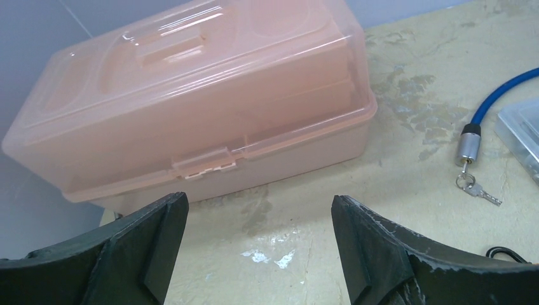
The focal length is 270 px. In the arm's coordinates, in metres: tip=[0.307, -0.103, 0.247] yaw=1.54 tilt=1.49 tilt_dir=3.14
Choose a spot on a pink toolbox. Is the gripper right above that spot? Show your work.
Pink toolbox: at (208, 101)
Where the gripper would land: (318, 287)
Error right in the image ≈ -0.070 m
Error up in the image ≈ 0.140 m
Image right, in the arm's axes = (cos(yaw), sin(yaw)) = (cos(1.54), sin(1.54)) = (0.031, 1.000)
Image up, in the arm's axes = (-sin(yaw), cos(yaw)) = (-1.000, 0.031)
Move = error right × image right + error up × image up = -0.070 × (0.031, 1.000) + 0.140 × (-1.000, 0.031) = (-0.142, -0.066) m
Target = tip + move = (0.307, -0.103) + (-0.142, -0.066) = (0.165, -0.169) m
Length of the move = √((-0.142)² + (-0.066)²) = 0.157 m
Lined up (within 0.02 m)? 0.157 ≥ 0.02, so no
